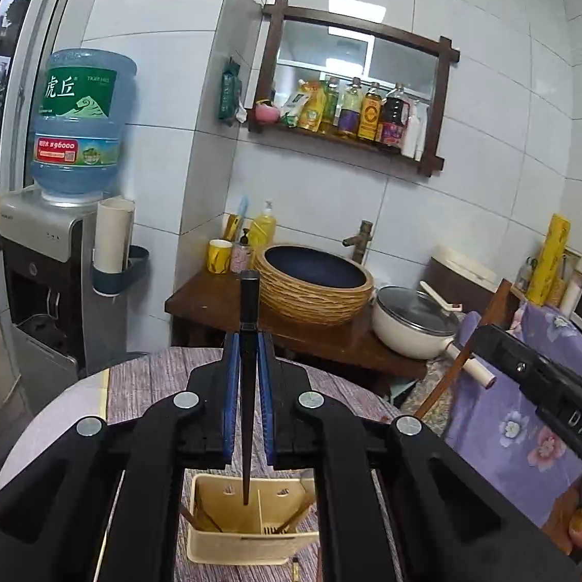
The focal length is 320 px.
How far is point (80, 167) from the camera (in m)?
0.661
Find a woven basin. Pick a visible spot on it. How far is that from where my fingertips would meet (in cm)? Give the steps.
Where the fingertips would meet: at (248, 341), depth: about 13.1 cm
Woven basin: at (288, 282), depth: about 81.2 cm
Forward = object depth - fingertip depth = 81.2 - 13.1 = 68.1 cm
Right of the fingertips: about 10.5 cm
Down from the fingertips: about 2.4 cm
Distance = sqrt(forward^2 + right^2 + down^2) = sqrt(68.1^2 + 10.5^2 + 2.4^2) = 68.9 cm
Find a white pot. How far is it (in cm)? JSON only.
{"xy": [400, 335], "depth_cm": 75.6}
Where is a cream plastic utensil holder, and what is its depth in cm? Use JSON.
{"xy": [260, 518], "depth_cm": 23.9}
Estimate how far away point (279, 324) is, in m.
0.859
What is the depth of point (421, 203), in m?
1.048
